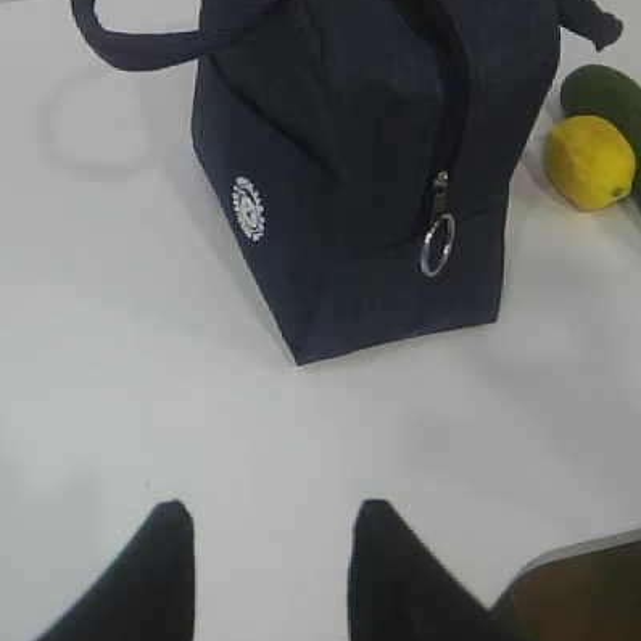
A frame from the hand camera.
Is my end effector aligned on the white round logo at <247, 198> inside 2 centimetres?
yep

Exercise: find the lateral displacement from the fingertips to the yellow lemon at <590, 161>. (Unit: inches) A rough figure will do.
right 8 inches

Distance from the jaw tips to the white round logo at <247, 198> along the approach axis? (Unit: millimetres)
approximately 308 millimetres

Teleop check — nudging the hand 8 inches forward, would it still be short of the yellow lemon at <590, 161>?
yep

